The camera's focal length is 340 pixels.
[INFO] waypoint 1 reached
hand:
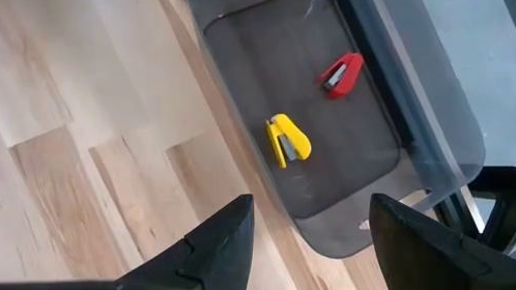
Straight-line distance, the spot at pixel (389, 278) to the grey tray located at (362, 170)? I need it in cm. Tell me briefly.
approx 19.7cm
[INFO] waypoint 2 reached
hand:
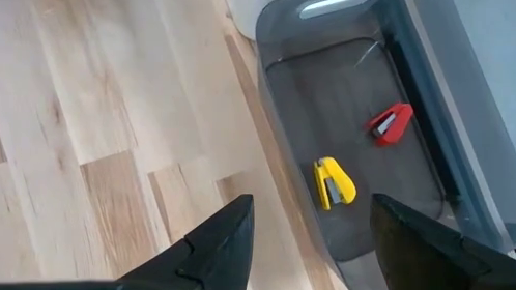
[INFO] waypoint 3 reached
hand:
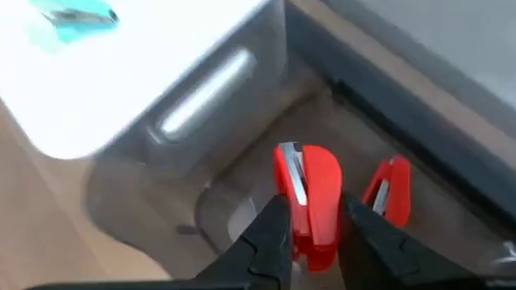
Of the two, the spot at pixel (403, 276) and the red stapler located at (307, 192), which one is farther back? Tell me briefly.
The red stapler located at (307, 192), by depth.
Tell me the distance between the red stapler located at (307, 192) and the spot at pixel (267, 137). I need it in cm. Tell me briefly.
Estimated: 11.2cm.
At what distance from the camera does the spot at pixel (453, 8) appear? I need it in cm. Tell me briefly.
The depth is 21.7cm.
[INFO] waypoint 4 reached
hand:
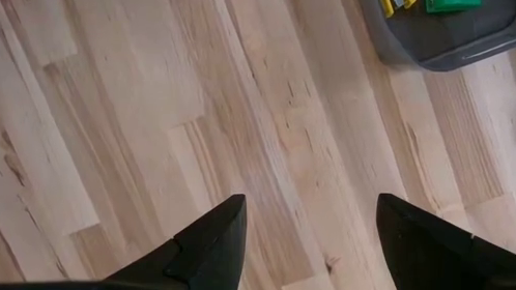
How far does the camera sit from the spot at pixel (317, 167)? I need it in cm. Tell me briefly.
Roughly 28.8cm from the viewpoint.
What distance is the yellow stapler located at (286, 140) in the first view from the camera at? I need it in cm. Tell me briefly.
Around 24.9cm.
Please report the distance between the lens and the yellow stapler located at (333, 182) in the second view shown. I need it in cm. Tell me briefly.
Close to 25.3cm.
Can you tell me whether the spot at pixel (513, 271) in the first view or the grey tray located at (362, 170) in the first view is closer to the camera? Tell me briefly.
the spot at pixel (513, 271) in the first view
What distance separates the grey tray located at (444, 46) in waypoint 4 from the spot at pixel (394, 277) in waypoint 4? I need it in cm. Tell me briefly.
Roughly 24.0cm.
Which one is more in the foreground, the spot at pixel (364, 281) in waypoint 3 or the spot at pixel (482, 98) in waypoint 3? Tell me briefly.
Going with the spot at pixel (364, 281) in waypoint 3.
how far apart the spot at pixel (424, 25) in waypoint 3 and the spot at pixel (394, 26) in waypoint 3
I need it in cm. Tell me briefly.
The distance is about 3.0cm.
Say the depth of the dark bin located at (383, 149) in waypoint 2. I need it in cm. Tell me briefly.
Its depth is about 28.0cm.
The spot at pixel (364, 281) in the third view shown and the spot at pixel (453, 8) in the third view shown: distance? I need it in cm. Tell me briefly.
Around 21.9cm, point to point.
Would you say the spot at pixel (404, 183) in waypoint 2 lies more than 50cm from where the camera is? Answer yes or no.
no
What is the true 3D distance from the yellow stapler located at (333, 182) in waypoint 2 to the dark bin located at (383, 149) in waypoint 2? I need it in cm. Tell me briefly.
They're about 6.2cm apart.
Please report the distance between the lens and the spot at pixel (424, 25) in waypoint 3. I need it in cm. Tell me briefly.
That's 21.8cm.
